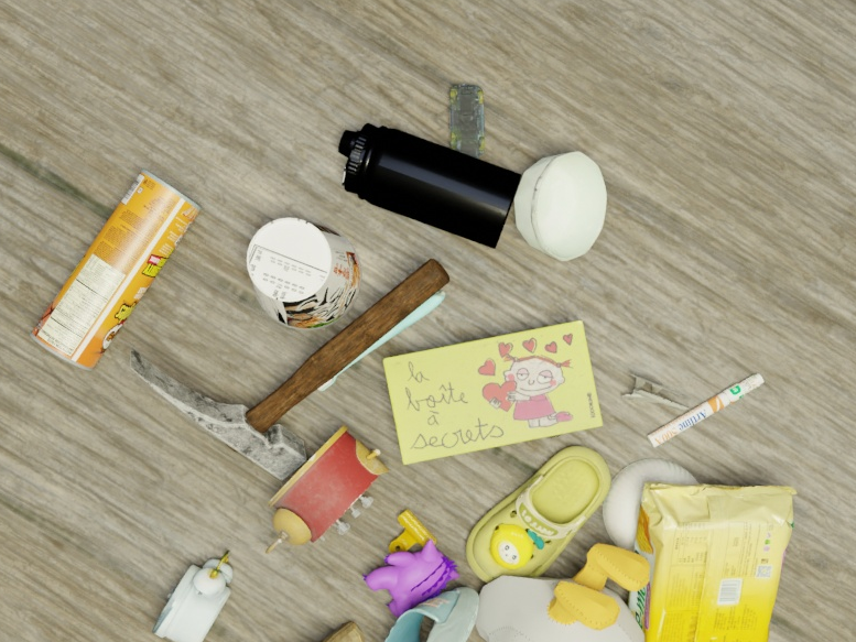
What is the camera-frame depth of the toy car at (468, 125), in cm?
113.9
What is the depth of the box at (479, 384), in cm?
110.7
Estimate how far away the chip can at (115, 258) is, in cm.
110.0
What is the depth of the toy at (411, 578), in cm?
110.2
